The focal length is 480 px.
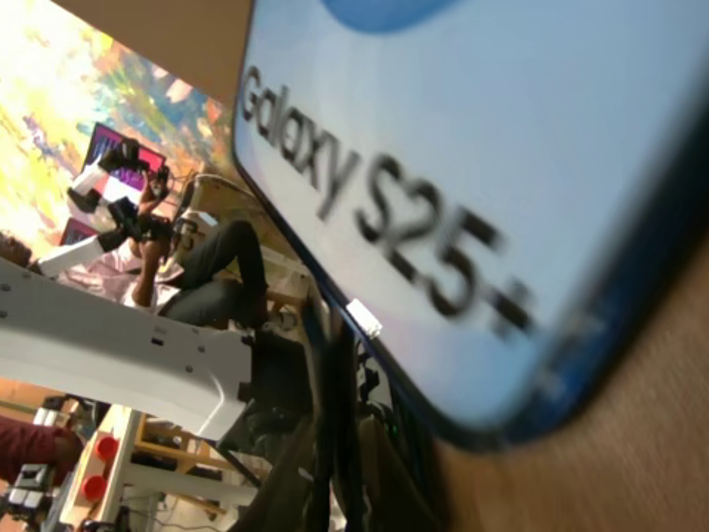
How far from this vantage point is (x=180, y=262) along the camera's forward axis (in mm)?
1832

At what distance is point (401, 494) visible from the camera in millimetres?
63

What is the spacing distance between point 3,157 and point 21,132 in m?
0.175

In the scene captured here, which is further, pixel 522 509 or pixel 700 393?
pixel 522 509

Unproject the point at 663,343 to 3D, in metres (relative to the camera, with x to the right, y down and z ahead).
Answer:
(0.177, 0.044, 0.280)

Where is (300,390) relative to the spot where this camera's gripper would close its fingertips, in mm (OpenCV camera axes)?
(-35, 56, 253)

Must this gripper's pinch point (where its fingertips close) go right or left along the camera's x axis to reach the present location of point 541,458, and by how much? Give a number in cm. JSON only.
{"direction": "right", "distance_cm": 12.5}

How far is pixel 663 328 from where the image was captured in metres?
0.284

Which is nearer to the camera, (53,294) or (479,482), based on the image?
(53,294)

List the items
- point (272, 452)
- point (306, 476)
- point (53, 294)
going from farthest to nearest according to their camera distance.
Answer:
point (272, 452)
point (53, 294)
point (306, 476)

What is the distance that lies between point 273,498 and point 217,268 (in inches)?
69.83

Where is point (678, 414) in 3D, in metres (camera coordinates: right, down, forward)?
(0.173, 0.079, 0.261)

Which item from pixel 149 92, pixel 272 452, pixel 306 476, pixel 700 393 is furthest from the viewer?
pixel 149 92

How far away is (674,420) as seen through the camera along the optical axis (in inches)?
10.29

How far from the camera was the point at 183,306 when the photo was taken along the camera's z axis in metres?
1.639

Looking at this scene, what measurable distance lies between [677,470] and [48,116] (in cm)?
264.4

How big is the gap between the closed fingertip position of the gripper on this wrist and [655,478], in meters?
0.243

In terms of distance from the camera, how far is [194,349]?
0.319m

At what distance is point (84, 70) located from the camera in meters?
2.099

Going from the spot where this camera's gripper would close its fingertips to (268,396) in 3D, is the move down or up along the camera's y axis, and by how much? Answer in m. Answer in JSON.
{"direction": "down", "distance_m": 0.055}

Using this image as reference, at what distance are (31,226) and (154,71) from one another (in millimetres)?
1109

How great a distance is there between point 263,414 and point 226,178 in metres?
2.307

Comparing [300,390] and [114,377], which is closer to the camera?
[114,377]

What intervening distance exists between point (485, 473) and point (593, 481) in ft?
0.264

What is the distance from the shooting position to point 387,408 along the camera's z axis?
0.420 meters

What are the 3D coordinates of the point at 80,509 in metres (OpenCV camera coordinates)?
(-0.724, 0.642, 1.226)

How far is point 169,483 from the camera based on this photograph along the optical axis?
1.380 metres
